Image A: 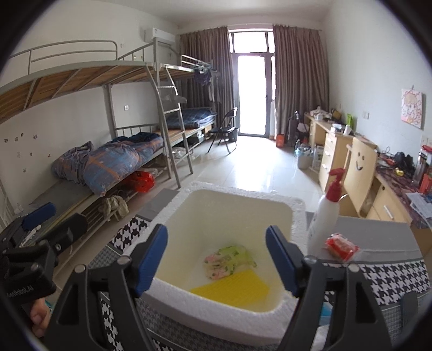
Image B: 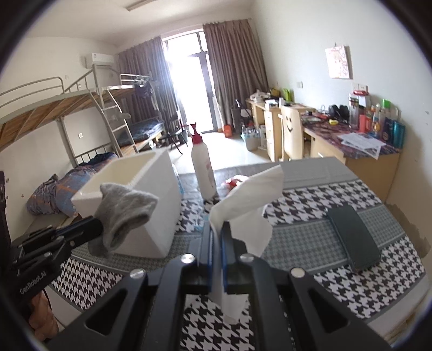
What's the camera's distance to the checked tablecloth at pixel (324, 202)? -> From the viewpoint of this photo, the checked tablecloth at pixel (324, 202) is 0.34 m away.
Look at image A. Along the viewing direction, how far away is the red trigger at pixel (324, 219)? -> The distance between the lens and the red trigger at pixel (324, 219) is 0.22 m.
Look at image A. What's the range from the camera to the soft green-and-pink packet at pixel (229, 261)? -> As far as I can tell, the soft green-and-pink packet at pixel (229, 261) is 0.25 m from the camera.
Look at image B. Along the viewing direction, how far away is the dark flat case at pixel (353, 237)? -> Looking through the camera, the dark flat case at pixel (353, 237) is about 0.22 m away.
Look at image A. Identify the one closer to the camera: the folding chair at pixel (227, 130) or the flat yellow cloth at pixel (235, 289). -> Of the folding chair at pixel (227, 130) and the flat yellow cloth at pixel (235, 289), nearest the camera position is the flat yellow cloth.
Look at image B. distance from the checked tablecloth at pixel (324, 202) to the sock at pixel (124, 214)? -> The direct distance between the checked tablecloth at pixel (324, 202) and the sock at pixel (124, 214) works out to 0.40 m.
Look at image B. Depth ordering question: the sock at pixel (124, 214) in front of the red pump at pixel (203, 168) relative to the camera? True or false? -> True
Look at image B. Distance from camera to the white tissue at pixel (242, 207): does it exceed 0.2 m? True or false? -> False
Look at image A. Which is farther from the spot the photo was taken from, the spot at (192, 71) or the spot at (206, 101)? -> Of the pair the spot at (192, 71) and the spot at (206, 101), the one farther out is the spot at (206, 101).
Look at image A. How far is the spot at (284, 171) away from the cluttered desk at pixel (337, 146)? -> The direct distance between the spot at (284, 171) and the cluttered desk at pixel (337, 146) works out to 1.00 m.
